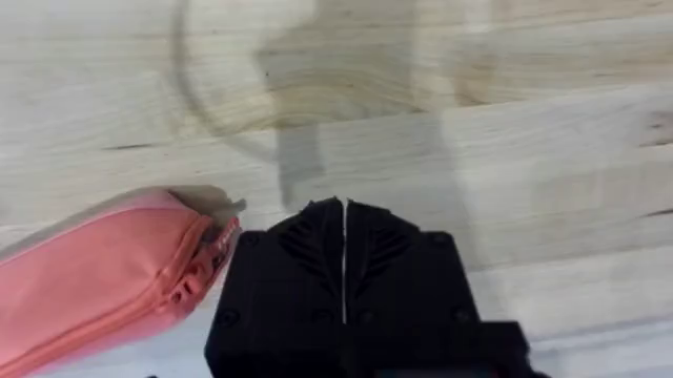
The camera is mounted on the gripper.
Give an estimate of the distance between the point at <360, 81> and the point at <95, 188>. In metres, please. 0.189 m
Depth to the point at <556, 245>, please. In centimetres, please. 30.9 cm
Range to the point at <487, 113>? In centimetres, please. 26.1 cm
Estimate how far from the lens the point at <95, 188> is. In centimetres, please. 25.5 cm
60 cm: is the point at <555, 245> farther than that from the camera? no
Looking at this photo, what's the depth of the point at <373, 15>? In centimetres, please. 23.2 cm
